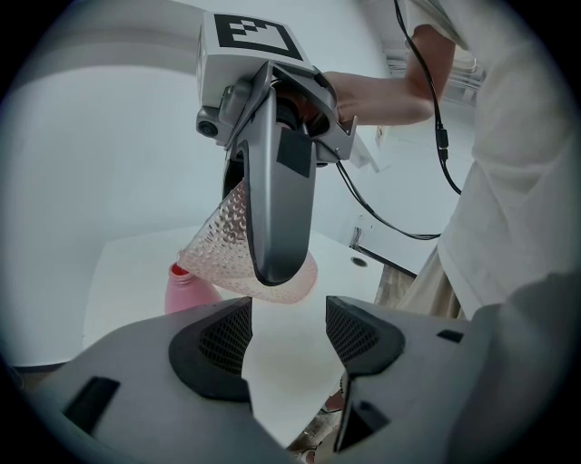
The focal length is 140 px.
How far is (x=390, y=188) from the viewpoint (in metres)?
2.03

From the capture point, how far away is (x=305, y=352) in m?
0.18

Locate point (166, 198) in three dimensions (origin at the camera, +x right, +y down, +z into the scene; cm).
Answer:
(-46.8, -12.0, 39.5)

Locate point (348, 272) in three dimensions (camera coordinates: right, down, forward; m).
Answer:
(0.184, 0.137, 0.425)

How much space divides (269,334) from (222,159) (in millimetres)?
620

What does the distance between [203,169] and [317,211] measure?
100.5 cm

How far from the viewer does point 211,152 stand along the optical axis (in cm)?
45.7

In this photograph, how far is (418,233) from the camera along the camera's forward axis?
73.28 inches

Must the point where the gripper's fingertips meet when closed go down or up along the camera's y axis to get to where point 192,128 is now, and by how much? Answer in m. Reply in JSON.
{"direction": "up", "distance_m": 0.431}

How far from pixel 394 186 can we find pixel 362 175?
0.78m

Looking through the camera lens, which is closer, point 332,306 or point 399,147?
point 332,306

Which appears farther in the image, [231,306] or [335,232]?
[335,232]

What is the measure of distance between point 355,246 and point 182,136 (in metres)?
2.80

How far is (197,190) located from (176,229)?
0.17 m

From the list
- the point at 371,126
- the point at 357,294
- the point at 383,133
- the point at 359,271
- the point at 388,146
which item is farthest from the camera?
the point at 388,146

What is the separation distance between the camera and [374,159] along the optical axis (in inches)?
61.76

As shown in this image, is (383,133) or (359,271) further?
(383,133)

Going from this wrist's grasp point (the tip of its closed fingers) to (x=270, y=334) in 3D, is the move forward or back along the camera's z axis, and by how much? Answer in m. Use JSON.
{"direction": "forward", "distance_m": 0.090}

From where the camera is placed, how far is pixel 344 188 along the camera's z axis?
1545mm

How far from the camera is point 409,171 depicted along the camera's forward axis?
1.80m

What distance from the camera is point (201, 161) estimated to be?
1.448 feet

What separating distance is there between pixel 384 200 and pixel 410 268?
135.1 centimetres

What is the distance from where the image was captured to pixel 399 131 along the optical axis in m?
1.74

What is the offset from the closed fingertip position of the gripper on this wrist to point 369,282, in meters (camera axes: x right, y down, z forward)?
(0.236, 0.111, 0.279)

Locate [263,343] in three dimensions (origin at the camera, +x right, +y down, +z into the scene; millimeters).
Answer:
(-47, 184, 183)

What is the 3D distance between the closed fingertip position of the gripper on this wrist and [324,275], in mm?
298

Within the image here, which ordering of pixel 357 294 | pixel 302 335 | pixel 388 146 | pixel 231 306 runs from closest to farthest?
pixel 231 306, pixel 302 335, pixel 357 294, pixel 388 146
